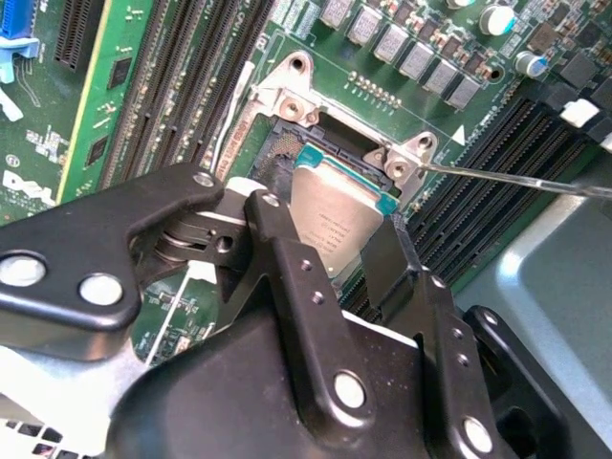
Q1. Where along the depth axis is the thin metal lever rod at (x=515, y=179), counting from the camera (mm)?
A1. The camera is separated from the thin metal lever rod at (x=515, y=179) by 106 mm.

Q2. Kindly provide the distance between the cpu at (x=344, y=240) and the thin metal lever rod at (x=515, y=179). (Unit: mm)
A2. The vector from the cpu at (x=344, y=240) to the thin metal lever rod at (x=515, y=179) has a length of 69 mm.

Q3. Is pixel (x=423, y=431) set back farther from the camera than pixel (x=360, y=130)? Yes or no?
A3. No.

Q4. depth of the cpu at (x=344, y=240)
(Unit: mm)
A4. The cpu at (x=344, y=240) appears at a camera distance of 156 mm.

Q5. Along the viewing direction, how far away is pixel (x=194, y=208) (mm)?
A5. In this image, the depth of pixel (x=194, y=208) is roughly 96 mm.

